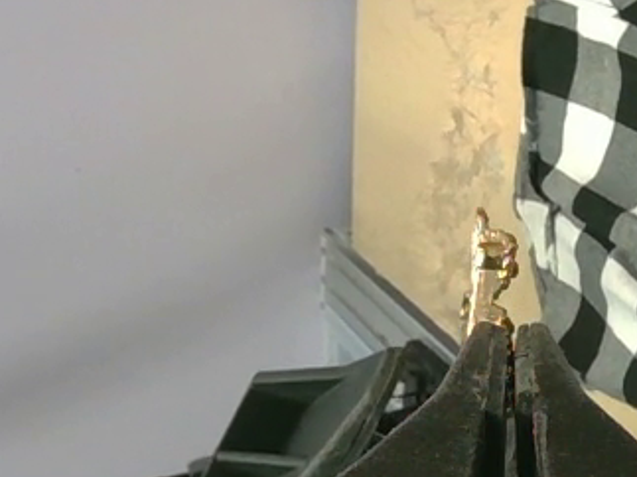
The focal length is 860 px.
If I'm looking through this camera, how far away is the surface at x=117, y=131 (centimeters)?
Depth: 75.5 centimeters.
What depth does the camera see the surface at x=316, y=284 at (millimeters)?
About 869 millimeters from the camera.
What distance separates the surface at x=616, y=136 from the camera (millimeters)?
About 432 millimeters.
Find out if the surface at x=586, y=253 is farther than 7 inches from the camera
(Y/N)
Y.
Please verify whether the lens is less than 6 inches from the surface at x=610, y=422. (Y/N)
Y.
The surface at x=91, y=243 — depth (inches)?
30.7 inches or so.
